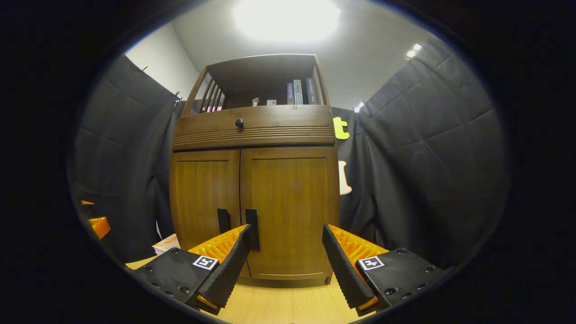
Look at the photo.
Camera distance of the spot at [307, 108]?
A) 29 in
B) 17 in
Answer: B
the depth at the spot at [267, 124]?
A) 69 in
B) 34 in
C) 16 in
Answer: C
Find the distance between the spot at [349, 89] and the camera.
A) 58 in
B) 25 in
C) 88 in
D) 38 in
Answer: A
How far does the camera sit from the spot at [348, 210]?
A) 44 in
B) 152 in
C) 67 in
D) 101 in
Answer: A
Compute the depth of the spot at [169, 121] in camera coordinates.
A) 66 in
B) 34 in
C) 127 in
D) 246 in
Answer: B
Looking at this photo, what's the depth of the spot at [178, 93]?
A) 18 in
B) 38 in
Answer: B
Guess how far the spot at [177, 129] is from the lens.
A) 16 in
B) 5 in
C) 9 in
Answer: A
